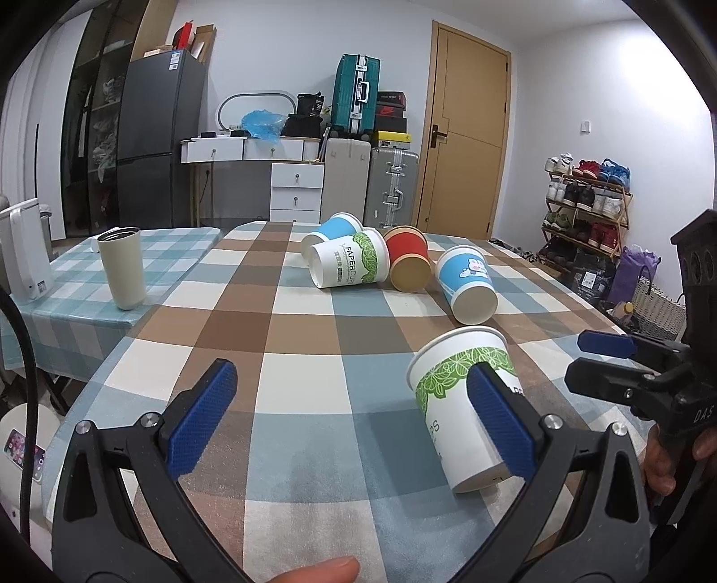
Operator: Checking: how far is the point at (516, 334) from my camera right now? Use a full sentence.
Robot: Seen from the camera, the point at (516, 334) lies at a depth of 28.3 cm.
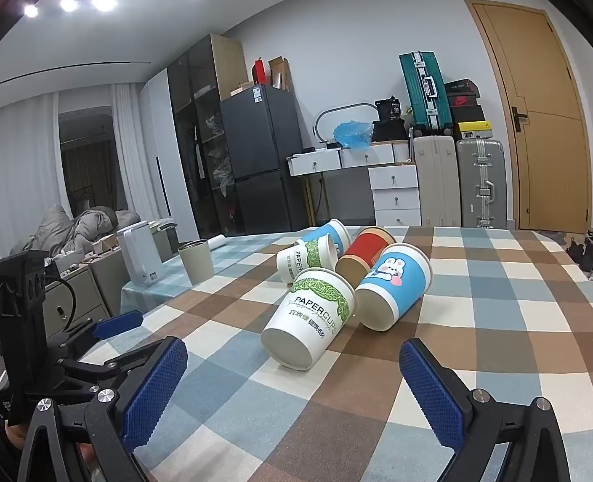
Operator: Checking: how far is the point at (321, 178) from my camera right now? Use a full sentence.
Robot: Seen from the camera, the point at (321, 178) lies at a depth of 241.0 cm.
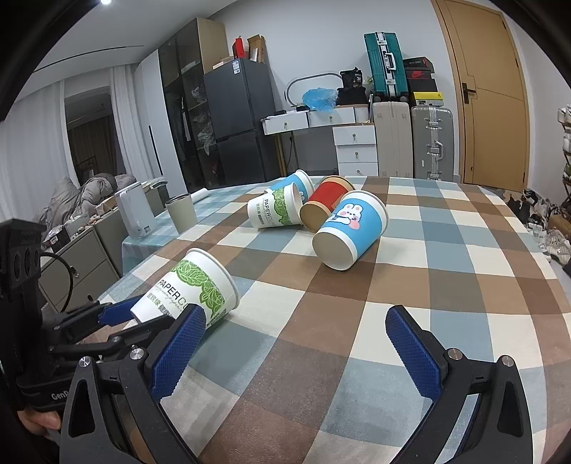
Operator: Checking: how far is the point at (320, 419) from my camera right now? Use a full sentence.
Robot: Seen from the camera, the point at (320, 419) lies at a depth of 11.3 cm.
